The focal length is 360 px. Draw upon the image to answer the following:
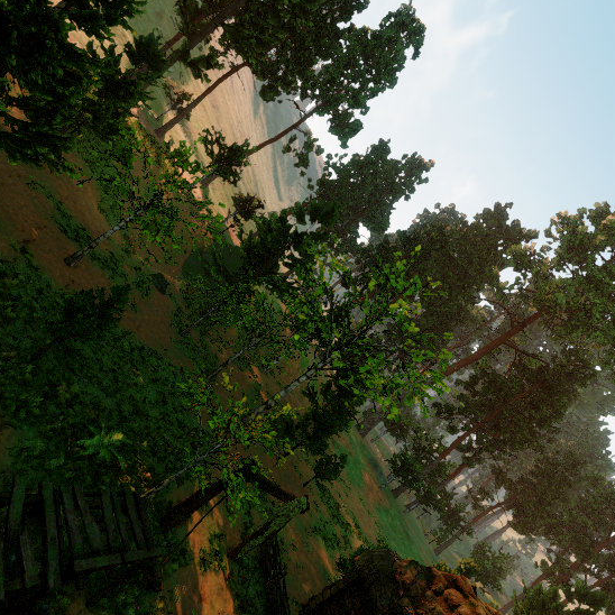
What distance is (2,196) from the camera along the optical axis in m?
13.7

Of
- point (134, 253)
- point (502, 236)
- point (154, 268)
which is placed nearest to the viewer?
point (134, 253)

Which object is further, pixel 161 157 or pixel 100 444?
pixel 161 157

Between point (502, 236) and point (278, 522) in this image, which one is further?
point (502, 236)

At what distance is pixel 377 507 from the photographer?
126 ft

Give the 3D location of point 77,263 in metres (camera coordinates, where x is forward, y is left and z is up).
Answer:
(16.84, 10.98, 2.13)

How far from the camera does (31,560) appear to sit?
600 centimetres

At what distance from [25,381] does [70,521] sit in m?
4.99

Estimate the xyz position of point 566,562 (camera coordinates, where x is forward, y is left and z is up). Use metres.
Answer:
(48.52, -33.83, -33.40)

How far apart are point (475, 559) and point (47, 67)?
5784 cm

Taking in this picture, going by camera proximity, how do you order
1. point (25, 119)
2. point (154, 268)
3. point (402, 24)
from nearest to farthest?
1. point (25, 119)
2. point (154, 268)
3. point (402, 24)

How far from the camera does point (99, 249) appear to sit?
19.5 meters

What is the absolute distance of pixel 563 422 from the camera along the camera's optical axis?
237ft

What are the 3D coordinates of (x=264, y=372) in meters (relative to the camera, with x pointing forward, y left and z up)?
(34.67, 4.20, -6.19)

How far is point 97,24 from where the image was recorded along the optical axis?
8.58 m

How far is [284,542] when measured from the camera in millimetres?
18648

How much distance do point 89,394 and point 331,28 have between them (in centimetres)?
3991

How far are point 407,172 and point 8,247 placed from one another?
177 feet

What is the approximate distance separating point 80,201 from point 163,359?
10.4 m

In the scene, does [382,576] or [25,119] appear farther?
[25,119]

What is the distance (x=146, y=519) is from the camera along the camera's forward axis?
9.06 m

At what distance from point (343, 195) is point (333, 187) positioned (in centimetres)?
277

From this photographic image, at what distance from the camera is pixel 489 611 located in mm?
15392
